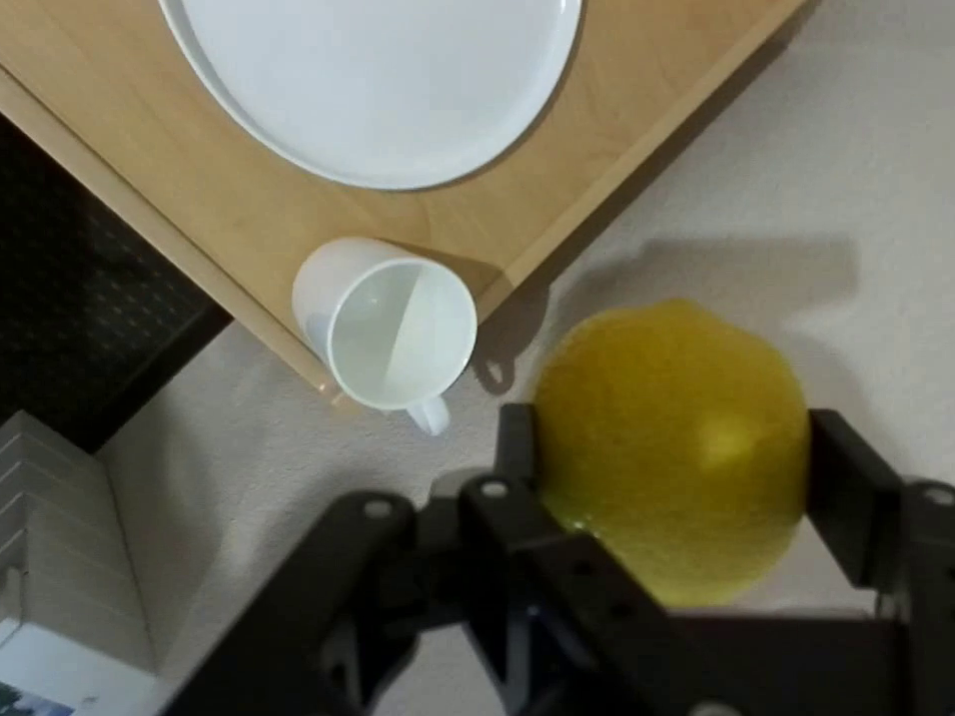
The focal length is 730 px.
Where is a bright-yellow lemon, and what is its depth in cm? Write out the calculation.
Pixel: (672, 450)
Edge pixels: (559, 346), (792, 537)
Size in pixels = √((792 - 559)² + (537 - 346)²) = 301 px
Physical size ≈ 6.3 cm
Distance from the camera = focal length × physical size / size in pixels = 730 × 6.3 / 301 = 15.3 cm
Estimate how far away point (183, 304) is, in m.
1.11
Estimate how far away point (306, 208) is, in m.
0.46
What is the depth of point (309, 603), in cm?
9.2
